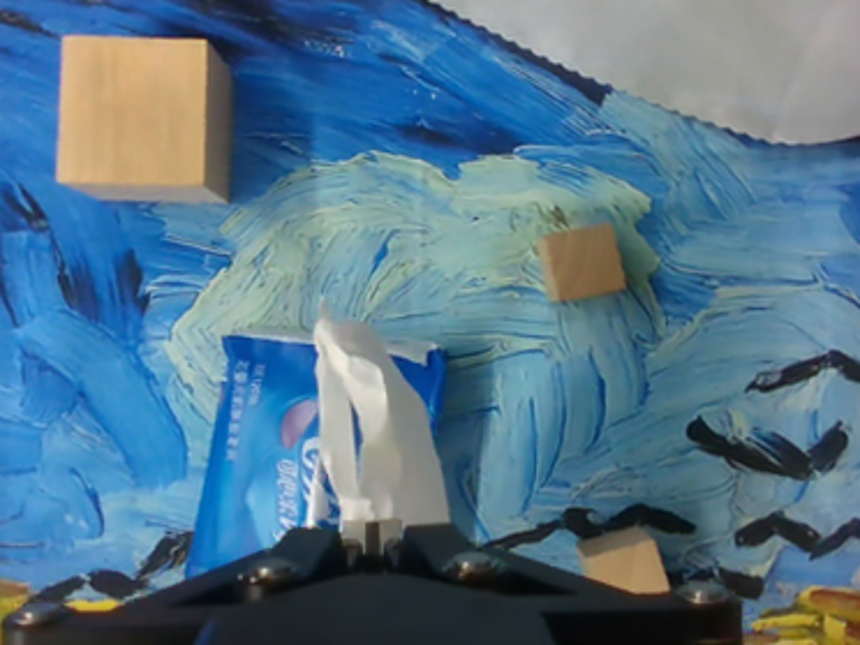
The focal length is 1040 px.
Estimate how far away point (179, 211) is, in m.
0.46
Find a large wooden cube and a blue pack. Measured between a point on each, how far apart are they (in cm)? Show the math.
Large wooden cube: pixel (144, 86), depth ≈ 41.0 cm
Blue pack: pixel (262, 449), depth ≈ 40.6 cm
Difference in the image plane ≈ 14.9 cm
Depth difference = 41.0 - 40.6 = 0.4 cm
Total distance = sqrt(difference in the image plane^2 + depth difference^2) = sqrt(14.9^2 + 0.4^2) = 14.9 cm
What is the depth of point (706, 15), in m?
0.46
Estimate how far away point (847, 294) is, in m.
0.46
